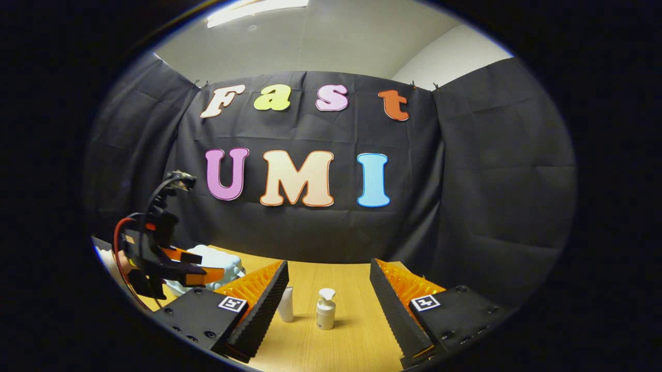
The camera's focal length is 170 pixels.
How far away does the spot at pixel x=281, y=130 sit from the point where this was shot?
From the viewpoint of this photo, the spot at pixel x=281, y=130 is 83.9 cm away.

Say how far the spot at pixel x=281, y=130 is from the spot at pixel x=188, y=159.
Measured in 3D, the distance from the spot at pixel x=281, y=130 to the spot at pixel x=188, y=159 is 67.1 cm.

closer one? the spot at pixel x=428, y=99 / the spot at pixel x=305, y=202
The nearer to the camera, of the spot at pixel x=428, y=99 and the spot at pixel x=305, y=202, is the spot at pixel x=305, y=202.

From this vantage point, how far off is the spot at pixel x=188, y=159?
In this image, the depth of the spot at pixel x=188, y=159 is roughly 77.0 cm.

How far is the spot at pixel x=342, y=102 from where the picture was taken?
The spot at pixel x=342, y=102 lies at roughly 90.0 cm from the camera.

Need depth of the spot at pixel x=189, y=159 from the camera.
The spot at pixel x=189, y=159 appears at a camera distance of 77.1 cm.

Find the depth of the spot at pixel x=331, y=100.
From where the picture was taken, the spot at pixel x=331, y=100 is about 89.4 cm away.

